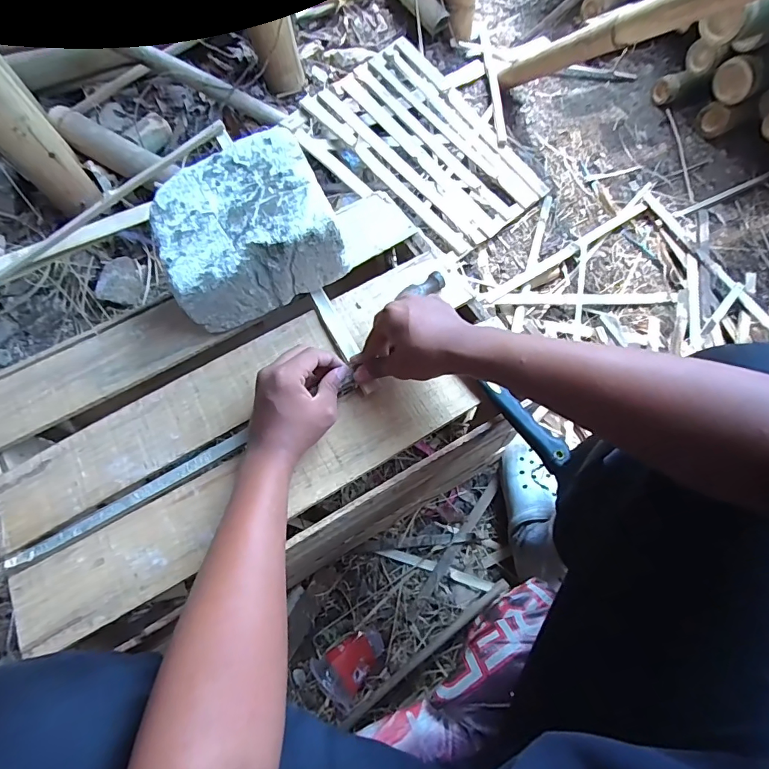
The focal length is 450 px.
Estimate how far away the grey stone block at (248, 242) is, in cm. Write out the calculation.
Edge pixels: (167, 280), (329, 202)
Real size ≈ 21.3 cm
Size in the image = sqrt((329 - 167)^2 + (280 - 202)^2) = 180 px
Distance from the camera = focal length * real size / size in the image = 450 * 21.3 / 180 = 53.2 cm
